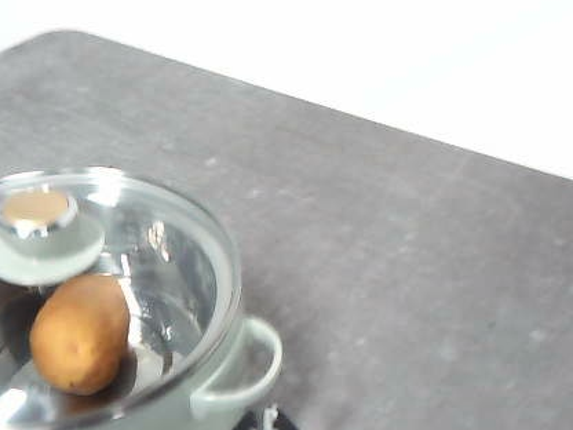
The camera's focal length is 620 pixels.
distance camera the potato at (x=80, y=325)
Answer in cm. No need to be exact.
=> 42
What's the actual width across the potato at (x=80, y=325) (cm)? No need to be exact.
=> 6
